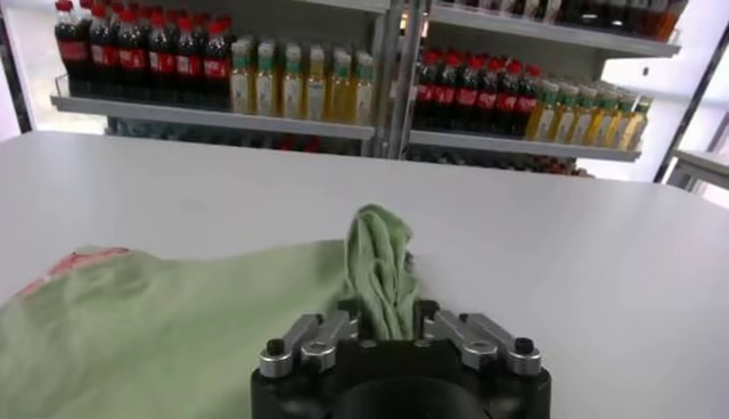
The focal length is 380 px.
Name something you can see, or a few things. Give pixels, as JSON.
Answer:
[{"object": "ridge", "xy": [379, 264]}]

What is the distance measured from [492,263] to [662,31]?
1361 millimetres

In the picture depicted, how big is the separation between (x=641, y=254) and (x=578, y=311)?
0.196m

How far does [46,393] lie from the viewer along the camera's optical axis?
0.196 metres

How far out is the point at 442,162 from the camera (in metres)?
1.403

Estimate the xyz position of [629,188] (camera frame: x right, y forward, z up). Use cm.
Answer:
(50.2, 70.7, 5.1)

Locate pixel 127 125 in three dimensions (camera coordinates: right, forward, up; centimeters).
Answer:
(-82.4, 129.2, 31.0)

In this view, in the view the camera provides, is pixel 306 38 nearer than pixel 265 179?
No

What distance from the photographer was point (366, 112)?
1.157 m

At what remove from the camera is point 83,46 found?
97.7 cm

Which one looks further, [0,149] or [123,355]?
[0,149]

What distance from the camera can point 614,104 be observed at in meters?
1.280

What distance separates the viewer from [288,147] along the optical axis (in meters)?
1.253

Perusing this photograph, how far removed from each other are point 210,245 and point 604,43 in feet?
4.428

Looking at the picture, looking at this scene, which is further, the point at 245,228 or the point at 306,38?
the point at 306,38

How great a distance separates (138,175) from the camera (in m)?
0.479

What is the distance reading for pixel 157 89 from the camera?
1055 mm

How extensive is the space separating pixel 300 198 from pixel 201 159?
0.184m
